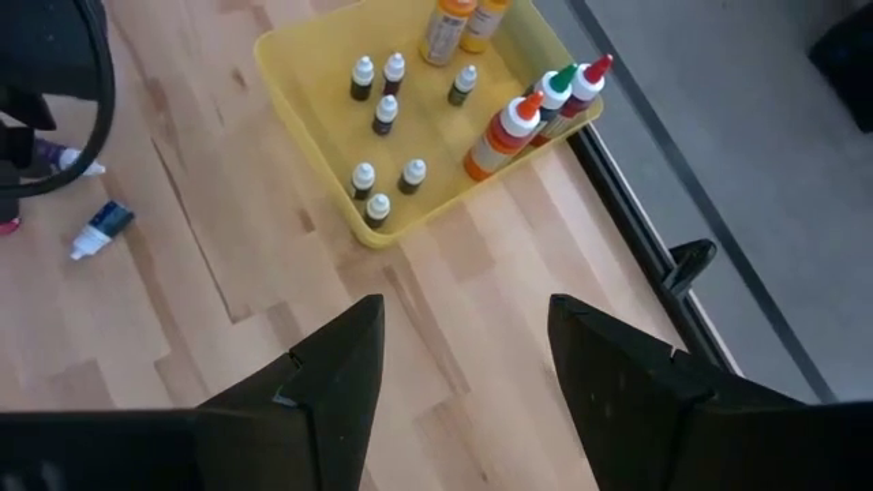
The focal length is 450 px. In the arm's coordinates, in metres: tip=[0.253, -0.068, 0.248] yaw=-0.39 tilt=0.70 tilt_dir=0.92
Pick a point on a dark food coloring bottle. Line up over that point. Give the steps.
Dark food coloring bottle: at (413, 172)
Spot straight below the gripper: (377, 364)
Offset right in the image ~ 0.020 m
Offset up in the image ~ 0.150 m
Image right, in the arm's axes = (cos(yaw), sin(yaw)) = (cos(-0.39), sin(-0.39)) = (0.925, -0.380)
Image up, in the arm's axes = (-sin(yaw), cos(yaw)) = (0.380, 0.925)
Move = offset right * image right + offset up * image up = 0.020 * (0.925, -0.380) + 0.150 * (0.380, 0.925) = (0.075, 0.131) m
New position = tip + move = (0.253, -0.068) + (0.075, 0.131) = (0.328, 0.063) m
Length of the move = sqrt(0.075**2 + 0.131**2) = 0.151 m
Lined up to begin with (within 0.02 m)? 0.151 >= 0.02, so no
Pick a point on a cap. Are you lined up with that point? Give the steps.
Cap: at (396, 66)
Spot straight below the gripper: (377, 364)
Offset right in the image ~ 0.003 m
Offset up in the image ~ 0.249 m
Image right, in the arm's axes = (cos(yaw), sin(yaw)) = (cos(-0.39), sin(-0.39)) = (0.925, -0.380)
Image up, in the arm's axes = (-sin(yaw), cos(yaw)) = (0.380, 0.925)
Move = offset right * image right + offset up * image up = 0.003 * (0.925, -0.380) + 0.249 * (0.380, 0.925) = (0.097, 0.229) m
New position = tip + move = (0.253, -0.068) + (0.097, 0.229) = (0.350, 0.161) m
Length of the move = sqrt(0.097**2 + 0.229**2) = 0.249 m
Lined up (within 0.02 m)? 0.249 >= 0.02, so no
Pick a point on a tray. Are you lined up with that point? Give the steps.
Tray: at (307, 53)
Spot straight below the gripper: (377, 364)
Offset right in the image ~ -0.073 m
Offset up in the image ~ 0.254 m
Image right, in the arm's axes = (cos(yaw), sin(yaw)) = (cos(-0.39), sin(-0.39)) = (0.925, -0.380)
Image up, in the arm's axes = (-sin(yaw), cos(yaw)) = (0.380, 0.925)
Move = offset right * image right + offset up * image up = -0.073 * (0.925, -0.380) + 0.254 * (0.380, 0.925) = (0.029, 0.263) m
New position = tip + move = (0.253, -0.068) + (0.029, 0.263) = (0.282, 0.195) m
Length of the move = sqrt(0.029**2 + 0.263**2) = 0.265 m
Lined up (within 0.02 m)? 0.265 >= 0.02, so no
